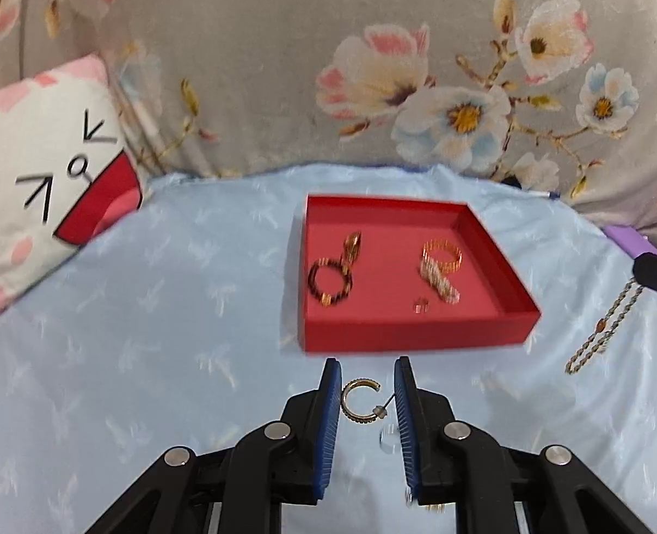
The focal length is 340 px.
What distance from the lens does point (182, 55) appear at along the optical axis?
428 millimetres

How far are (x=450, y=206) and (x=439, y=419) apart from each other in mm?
448

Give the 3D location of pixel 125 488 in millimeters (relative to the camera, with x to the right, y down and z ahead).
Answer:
(-164, 165, 181)

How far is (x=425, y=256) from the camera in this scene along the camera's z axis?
40.8 centimetres

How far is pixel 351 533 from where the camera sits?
17.6 cm

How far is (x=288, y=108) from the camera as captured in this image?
0.518 meters

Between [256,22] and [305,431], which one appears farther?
[256,22]

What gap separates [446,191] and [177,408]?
51.3 cm

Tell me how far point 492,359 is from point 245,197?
16.58 inches

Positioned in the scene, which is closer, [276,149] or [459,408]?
[459,408]

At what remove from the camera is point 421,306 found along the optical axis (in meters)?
0.366

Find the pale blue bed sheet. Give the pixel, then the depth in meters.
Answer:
(147, 362), 0.282 meters

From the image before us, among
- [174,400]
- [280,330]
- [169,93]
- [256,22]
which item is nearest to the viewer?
[174,400]

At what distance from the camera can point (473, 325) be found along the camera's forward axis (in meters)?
0.290

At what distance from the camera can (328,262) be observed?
41.2cm

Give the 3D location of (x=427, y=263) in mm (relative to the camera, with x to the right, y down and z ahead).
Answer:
(122, -5, 402)

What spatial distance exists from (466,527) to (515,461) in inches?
1.03

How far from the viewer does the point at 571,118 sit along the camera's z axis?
478 millimetres
